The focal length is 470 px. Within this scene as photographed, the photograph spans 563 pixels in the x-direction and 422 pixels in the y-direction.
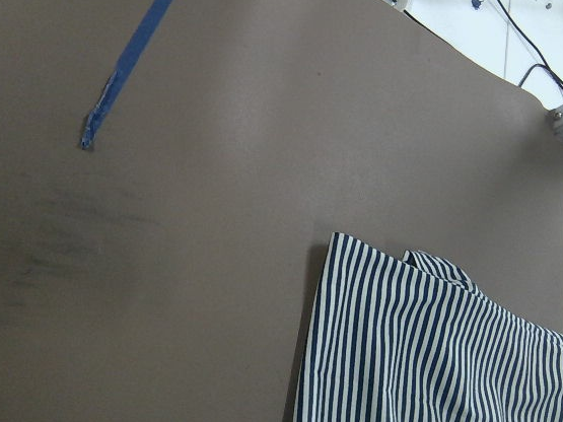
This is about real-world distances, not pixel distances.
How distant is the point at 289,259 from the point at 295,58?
0.16 m

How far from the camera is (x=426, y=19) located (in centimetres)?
62.4

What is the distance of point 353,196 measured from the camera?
33.9 centimetres

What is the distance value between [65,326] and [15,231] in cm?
5.4

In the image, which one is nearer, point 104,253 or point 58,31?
point 104,253

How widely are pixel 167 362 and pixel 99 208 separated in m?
0.09

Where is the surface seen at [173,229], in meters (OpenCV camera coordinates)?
(-0.062, 0.011, 0.274)

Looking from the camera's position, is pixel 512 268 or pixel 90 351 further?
pixel 512 268

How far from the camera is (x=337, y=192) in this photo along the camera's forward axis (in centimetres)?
33.4

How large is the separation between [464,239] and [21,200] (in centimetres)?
30.8

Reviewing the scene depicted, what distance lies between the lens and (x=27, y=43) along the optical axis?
0.27 m

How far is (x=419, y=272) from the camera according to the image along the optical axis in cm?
33.1

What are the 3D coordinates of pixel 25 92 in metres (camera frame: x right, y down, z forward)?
(-0.142, -0.066, 0.263)

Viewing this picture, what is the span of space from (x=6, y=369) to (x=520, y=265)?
1.213 feet

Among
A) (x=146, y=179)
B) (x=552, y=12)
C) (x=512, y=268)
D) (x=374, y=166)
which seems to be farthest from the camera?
(x=552, y=12)

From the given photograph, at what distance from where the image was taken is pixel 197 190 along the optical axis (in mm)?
288

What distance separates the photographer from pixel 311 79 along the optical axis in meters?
0.36

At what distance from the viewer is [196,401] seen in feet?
0.81

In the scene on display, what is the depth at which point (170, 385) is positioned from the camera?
9.67 inches

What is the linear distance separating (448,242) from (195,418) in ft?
0.75

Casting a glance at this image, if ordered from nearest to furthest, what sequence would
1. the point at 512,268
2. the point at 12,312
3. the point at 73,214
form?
1. the point at 12,312
2. the point at 73,214
3. the point at 512,268

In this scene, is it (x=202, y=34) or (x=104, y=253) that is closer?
(x=104, y=253)

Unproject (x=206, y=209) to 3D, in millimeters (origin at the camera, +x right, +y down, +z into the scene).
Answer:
(-45, -1, 286)
